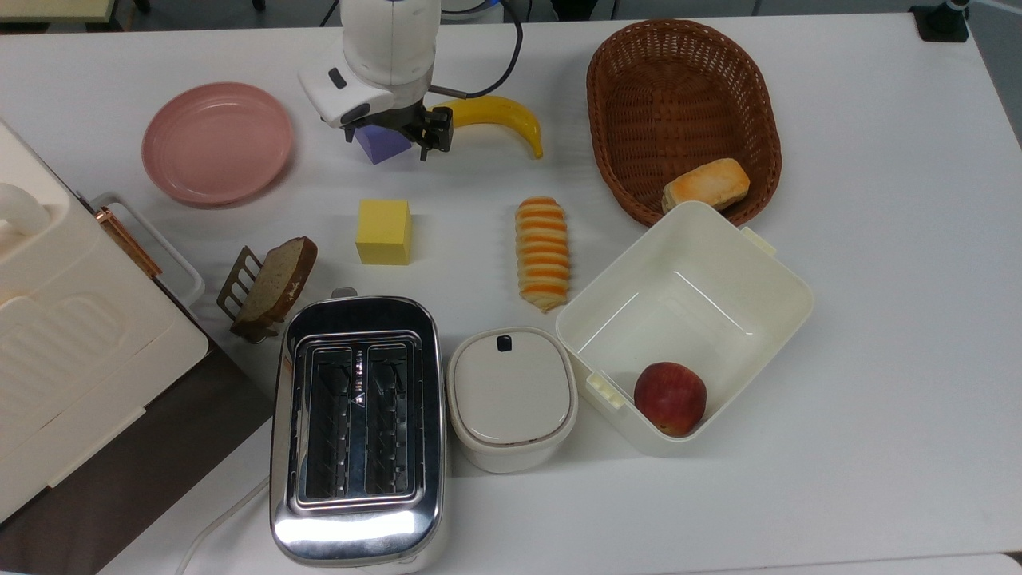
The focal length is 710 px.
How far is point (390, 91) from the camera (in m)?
0.68
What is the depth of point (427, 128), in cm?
84.4
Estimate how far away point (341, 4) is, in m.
0.60
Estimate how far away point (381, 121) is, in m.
0.75
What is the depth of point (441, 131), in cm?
80.1
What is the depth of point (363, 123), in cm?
80.9
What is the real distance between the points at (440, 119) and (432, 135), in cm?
5.2
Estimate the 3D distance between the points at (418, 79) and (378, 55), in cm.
6.2
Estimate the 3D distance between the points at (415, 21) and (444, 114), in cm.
21.0
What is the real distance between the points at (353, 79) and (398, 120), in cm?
9.0
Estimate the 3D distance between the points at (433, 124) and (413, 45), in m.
0.19
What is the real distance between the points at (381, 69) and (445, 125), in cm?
15.3
